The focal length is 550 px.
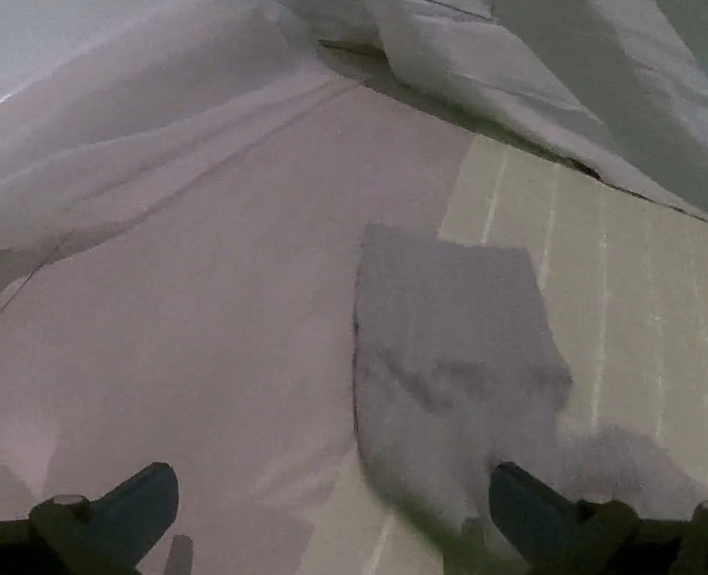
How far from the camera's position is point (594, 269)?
0.304 meters

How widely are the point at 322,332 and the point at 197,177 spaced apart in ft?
0.432

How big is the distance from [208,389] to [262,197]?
0.128m

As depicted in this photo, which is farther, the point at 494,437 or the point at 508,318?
the point at 508,318

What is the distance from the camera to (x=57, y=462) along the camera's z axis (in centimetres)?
17.4

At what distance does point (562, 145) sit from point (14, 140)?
1.131 ft

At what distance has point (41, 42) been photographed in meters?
0.271

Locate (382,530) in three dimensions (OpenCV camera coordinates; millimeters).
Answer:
(11, 91, 189)

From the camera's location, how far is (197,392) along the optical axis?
0.706 ft

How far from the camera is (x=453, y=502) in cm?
19.9

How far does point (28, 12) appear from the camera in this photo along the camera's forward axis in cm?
27.0

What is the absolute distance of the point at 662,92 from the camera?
331 mm

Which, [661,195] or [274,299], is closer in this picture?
[274,299]

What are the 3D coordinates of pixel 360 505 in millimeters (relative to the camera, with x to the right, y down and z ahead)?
(3, 83, 194)

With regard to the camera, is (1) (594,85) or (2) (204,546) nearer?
(2) (204,546)

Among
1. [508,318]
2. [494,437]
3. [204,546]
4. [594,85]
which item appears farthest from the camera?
[594,85]

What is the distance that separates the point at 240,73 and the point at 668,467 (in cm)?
35.2

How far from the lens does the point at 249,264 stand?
270mm

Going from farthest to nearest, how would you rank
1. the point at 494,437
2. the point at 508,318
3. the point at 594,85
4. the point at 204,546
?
1. the point at 594,85
2. the point at 508,318
3. the point at 494,437
4. the point at 204,546

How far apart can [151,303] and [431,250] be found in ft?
0.485

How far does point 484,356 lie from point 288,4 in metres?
0.339

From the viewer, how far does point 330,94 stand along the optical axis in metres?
0.385

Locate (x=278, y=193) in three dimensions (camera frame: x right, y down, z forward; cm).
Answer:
(-4.3, -5.4, 30.7)
